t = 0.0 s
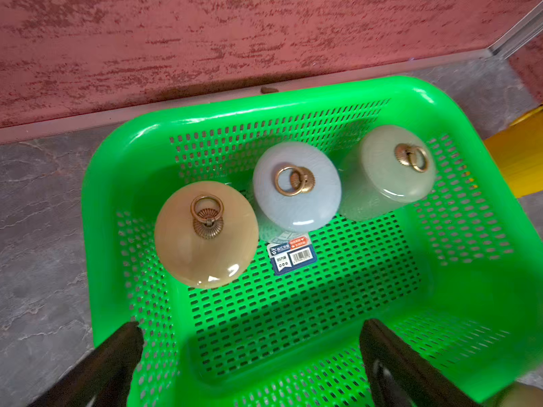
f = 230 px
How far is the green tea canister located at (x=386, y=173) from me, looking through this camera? roughly 0.226 m
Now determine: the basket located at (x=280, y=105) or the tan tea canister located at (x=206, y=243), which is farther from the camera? the basket
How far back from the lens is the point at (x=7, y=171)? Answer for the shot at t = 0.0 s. roughly 0.225 m
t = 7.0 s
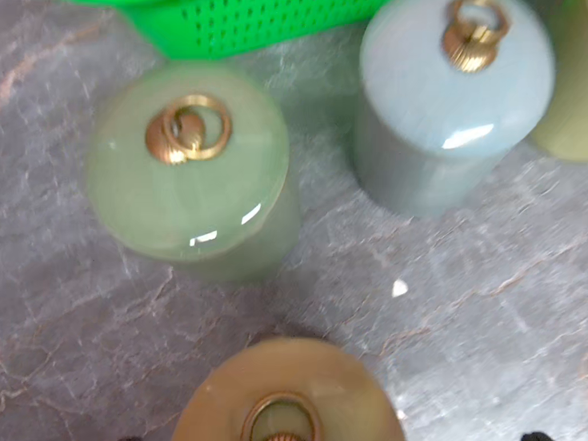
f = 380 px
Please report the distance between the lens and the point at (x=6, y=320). roughly 0.234 m
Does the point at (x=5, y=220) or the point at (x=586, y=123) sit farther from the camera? the point at (x=5, y=220)
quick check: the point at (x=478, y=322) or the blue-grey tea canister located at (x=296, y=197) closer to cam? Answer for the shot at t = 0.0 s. the blue-grey tea canister located at (x=296, y=197)
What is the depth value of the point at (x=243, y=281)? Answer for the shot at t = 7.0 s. roughly 0.217 m
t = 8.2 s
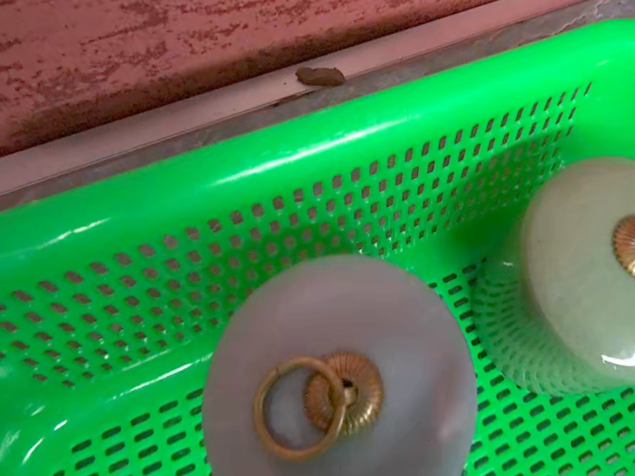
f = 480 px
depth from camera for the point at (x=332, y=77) roughly 0.304 m
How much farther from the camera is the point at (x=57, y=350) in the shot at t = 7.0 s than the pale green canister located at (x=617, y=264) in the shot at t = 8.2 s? 0.084 m
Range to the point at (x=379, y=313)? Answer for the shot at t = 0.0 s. roughly 0.279 m
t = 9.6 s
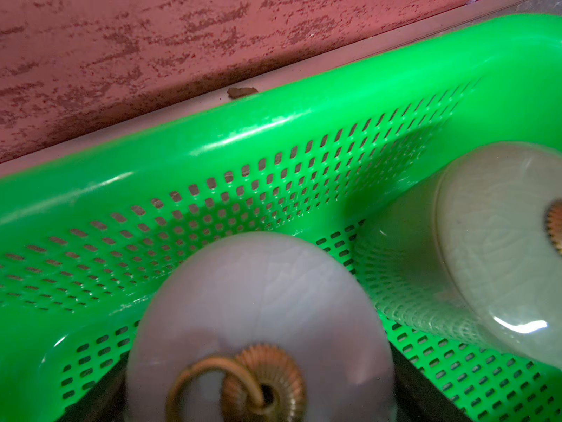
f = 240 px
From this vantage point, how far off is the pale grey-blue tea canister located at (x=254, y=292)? roughly 0.069 m
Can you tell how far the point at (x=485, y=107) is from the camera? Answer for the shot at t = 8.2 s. roughly 0.171 m
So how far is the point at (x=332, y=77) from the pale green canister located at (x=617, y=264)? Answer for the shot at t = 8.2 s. roughly 0.210 m
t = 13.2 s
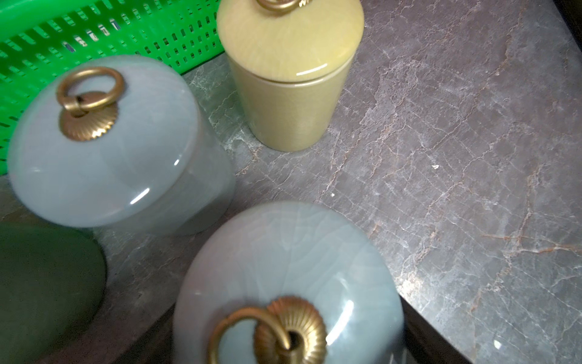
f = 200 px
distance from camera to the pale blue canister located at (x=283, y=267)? roughly 0.066 m
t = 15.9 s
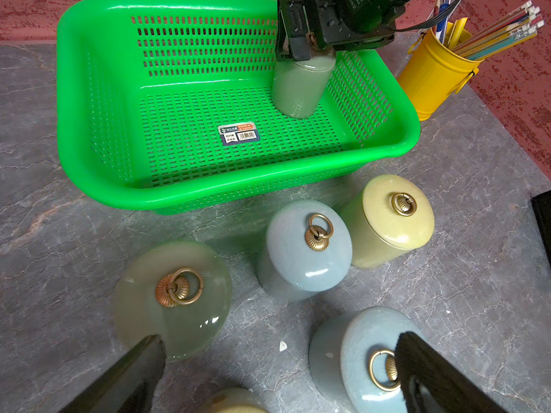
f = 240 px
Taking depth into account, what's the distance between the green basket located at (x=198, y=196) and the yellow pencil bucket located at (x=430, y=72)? roughly 0.415 m
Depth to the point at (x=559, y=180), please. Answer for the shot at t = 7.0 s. roughly 0.223 m
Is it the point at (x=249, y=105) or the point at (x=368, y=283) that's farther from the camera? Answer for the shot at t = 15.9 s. the point at (x=249, y=105)
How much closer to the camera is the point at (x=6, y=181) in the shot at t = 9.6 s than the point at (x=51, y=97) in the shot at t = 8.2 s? 0.216 m
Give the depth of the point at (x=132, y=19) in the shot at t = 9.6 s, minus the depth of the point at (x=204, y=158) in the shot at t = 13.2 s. 0.042 m
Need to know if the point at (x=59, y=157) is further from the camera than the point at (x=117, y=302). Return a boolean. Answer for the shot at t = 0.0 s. true
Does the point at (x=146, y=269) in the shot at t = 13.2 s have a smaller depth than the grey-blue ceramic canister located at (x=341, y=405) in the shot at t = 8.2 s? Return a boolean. false
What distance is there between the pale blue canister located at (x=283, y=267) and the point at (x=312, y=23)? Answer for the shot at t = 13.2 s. roughly 0.104 m
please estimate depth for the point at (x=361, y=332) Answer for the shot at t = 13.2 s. roughly 0.061 m
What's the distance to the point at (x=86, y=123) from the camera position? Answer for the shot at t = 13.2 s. roughly 0.078 m
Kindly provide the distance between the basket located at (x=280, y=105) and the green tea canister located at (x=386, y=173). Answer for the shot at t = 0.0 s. roughly 0.116 m
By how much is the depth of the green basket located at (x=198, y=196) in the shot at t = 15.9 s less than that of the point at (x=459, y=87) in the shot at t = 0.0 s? 0.243 m
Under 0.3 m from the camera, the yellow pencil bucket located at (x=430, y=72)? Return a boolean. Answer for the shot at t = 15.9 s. false
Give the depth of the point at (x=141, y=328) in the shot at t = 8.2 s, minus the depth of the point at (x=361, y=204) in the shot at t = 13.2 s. 0.035 m
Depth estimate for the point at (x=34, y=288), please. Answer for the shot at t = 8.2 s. roughly 0.165 m
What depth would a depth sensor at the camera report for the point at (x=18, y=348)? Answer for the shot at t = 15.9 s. roughly 0.211 m
